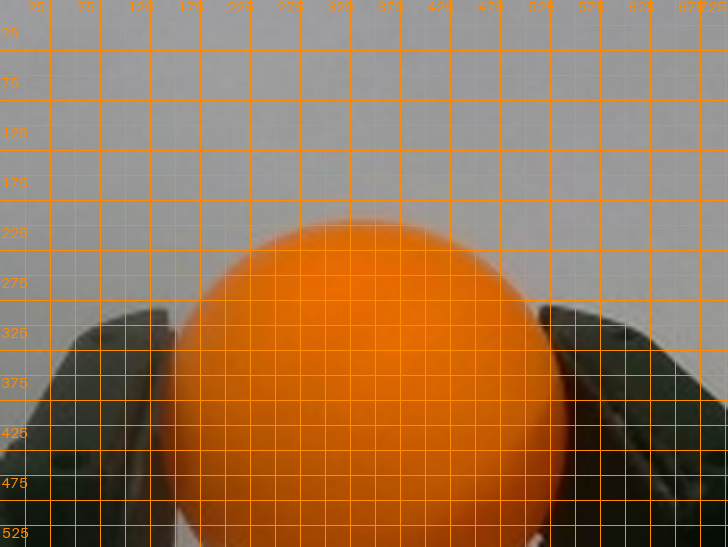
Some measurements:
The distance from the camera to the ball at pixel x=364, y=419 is 0.07 meters.
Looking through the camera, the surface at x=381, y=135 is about 0.26 meters away.
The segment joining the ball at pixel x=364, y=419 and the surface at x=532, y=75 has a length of 0.24 meters.
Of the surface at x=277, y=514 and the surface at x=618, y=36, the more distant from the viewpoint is the surface at x=618, y=36.
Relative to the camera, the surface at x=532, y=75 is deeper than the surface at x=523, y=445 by 0.21 meters.
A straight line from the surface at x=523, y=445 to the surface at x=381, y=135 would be 0.19 meters long.
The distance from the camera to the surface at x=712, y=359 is 0.25 meters.
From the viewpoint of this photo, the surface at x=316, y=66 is 0.27 meters away.
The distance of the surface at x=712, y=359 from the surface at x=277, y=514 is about 0.20 meters.
